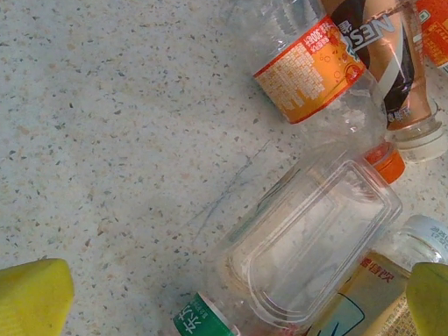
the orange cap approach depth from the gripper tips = 0.130 m
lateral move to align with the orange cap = right 0.095 m
